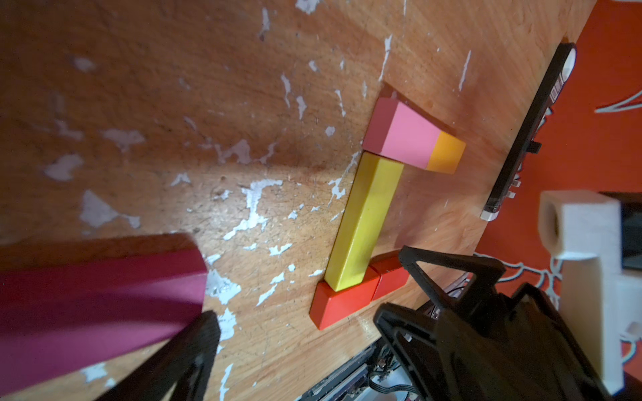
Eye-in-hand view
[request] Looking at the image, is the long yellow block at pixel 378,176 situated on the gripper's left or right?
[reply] My answer: right.
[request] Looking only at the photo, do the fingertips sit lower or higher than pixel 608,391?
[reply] In the photo, the fingertips appear higher than pixel 608,391.
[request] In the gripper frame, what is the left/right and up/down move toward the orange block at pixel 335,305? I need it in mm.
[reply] The alignment correction needed for the orange block at pixel 335,305 in the tool frame is 8 millimetres right and 49 millimetres down.
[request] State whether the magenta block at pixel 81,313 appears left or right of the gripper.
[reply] I'm going with left.
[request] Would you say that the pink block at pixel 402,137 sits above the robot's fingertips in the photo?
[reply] Yes.
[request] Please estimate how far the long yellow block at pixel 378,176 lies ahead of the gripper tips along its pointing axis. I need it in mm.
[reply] I'd say 62 millimetres.
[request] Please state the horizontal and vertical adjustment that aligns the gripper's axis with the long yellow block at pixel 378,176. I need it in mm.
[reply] The gripper should go 32 millimetres right and 36 millimetres up.
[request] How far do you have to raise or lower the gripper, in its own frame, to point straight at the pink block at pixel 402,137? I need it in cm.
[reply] The up/down move of the end effector in its own frame that lines it up with the pink block at pixel 402,137 is 5.6 centimetres up.
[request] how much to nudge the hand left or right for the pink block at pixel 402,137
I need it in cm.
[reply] 4.6 centimetres right, approximately.
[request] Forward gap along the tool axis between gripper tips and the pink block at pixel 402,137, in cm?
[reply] Close to 7.1 centimetres.
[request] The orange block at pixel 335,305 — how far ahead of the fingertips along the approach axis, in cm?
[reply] 4.6 centimetres more.
